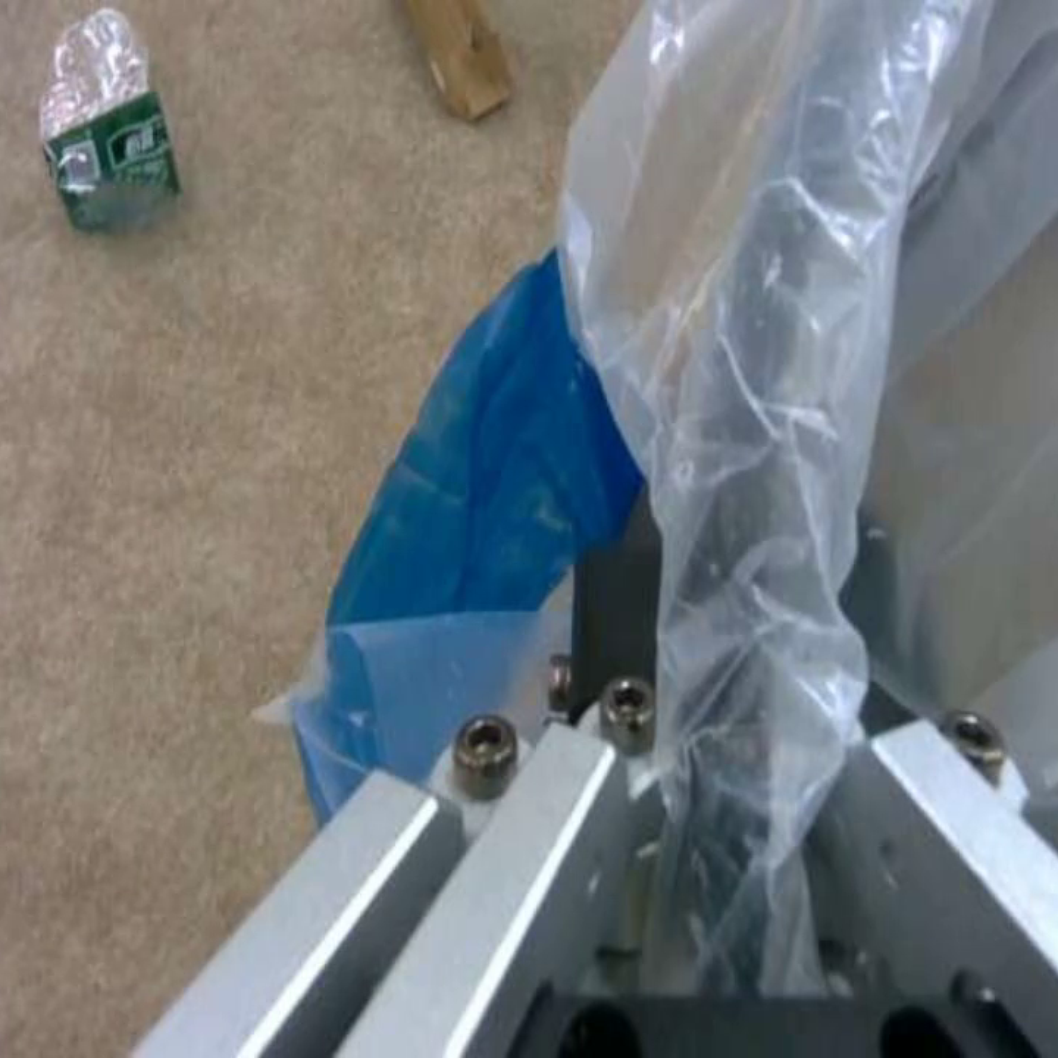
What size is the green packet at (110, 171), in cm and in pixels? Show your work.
Actual span ≈ 7.8 cm
Edge pixels: (60, 193), (169, 146)
Span in the image = √((169 - 60)² + (193 - 146)²) = 119 px
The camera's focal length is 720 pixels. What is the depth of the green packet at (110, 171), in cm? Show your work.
Depth = focal length · actual span / span in the image = 720 · 7.8 / 119 = 47.2 cm
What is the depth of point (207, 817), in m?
0.40
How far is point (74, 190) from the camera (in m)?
0.50
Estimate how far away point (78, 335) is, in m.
0.49
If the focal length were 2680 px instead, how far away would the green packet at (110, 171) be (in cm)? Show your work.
Depth = focal length · actual span / span in the image = 2680 · 7.8 / 119 = 175.7 cm
